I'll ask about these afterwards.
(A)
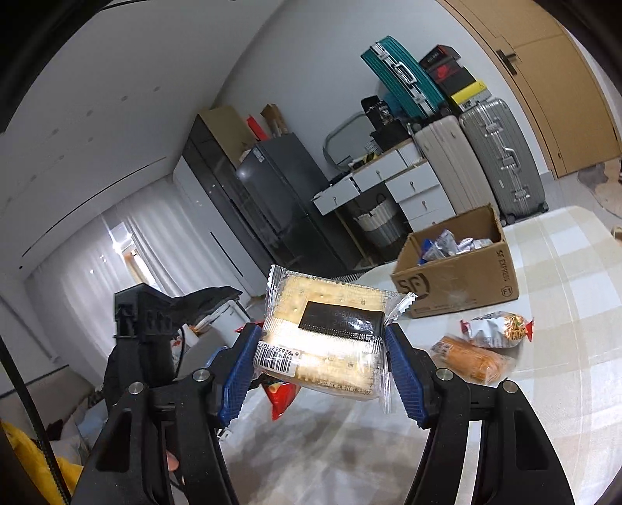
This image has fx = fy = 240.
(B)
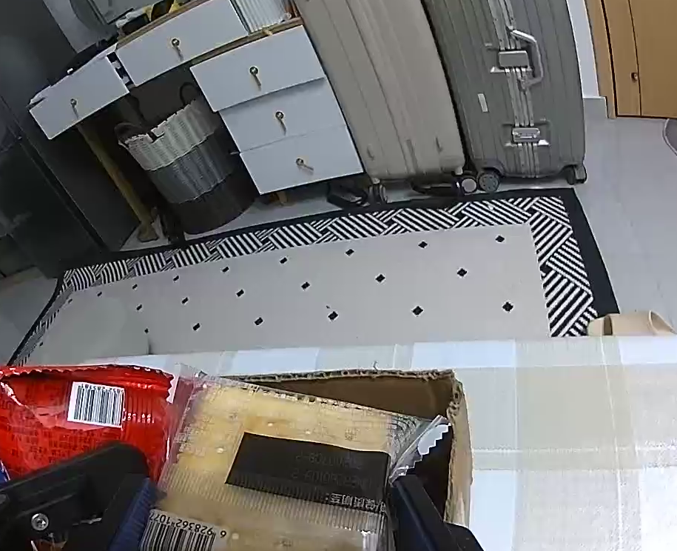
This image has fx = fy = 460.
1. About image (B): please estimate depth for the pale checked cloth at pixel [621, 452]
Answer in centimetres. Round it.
21
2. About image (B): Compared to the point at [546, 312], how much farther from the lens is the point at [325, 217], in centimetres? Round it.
51
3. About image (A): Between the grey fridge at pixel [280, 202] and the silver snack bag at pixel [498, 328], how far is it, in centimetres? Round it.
211
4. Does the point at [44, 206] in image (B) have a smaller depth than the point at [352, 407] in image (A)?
no
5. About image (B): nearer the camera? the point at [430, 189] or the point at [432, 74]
point at [432, 74]
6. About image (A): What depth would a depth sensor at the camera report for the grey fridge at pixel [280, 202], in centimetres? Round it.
212
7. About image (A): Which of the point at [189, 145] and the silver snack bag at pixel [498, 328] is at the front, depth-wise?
silver snack bag at pixel [498, 328]
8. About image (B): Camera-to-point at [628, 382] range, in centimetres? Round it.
24
